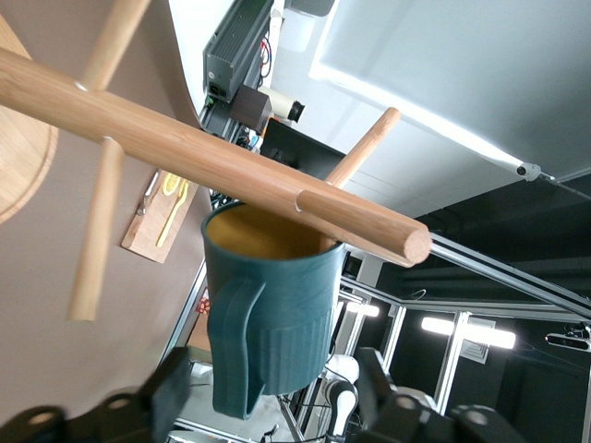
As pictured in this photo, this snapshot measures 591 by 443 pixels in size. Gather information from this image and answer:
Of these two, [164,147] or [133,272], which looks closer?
[164,147]

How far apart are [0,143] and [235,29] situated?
0.53 meters

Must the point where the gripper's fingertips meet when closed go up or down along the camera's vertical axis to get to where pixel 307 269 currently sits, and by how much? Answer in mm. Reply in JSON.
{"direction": "up", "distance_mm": 42}

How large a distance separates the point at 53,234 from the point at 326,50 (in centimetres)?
300.2

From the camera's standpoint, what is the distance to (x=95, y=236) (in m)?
0.15

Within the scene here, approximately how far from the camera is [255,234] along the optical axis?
18.9 centimetres

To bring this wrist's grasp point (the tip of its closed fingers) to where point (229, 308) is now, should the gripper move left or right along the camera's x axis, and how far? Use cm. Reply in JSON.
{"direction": "left", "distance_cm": 1.9}

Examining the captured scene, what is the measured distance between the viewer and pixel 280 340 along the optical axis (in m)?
0.18

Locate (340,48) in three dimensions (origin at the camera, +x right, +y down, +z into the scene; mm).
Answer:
(343, -1450, 2915)

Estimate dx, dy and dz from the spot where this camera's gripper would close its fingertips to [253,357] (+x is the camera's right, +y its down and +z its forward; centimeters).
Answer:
(-1.3, 0.5, 1.8)

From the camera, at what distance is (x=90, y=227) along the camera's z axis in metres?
0.15

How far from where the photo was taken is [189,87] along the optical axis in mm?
655

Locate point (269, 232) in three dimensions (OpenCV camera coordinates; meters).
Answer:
(-0.016, 0.004, 0.191)

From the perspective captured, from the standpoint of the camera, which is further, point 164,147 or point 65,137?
point 65,137

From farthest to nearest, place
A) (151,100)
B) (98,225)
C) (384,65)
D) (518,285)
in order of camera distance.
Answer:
1. (384,65)
2. (518,285)
3. (151,100)
4. (98,225)

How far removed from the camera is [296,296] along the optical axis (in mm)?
168

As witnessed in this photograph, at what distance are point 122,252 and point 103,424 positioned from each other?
0.61 m

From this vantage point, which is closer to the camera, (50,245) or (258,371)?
(258,371)

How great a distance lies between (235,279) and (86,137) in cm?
9.5

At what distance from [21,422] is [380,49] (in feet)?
10.28

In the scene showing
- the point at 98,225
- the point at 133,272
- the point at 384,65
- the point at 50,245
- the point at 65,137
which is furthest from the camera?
the point at 384,65

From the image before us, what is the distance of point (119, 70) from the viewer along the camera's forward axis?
1.332 ft

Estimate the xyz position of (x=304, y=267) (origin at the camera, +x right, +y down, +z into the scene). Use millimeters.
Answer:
(3, 19, 164)

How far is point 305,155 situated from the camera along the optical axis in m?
1.35

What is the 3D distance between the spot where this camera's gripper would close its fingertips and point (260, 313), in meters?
0.02

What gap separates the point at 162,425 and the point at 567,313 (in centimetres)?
129.4

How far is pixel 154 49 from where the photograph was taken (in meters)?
0.47
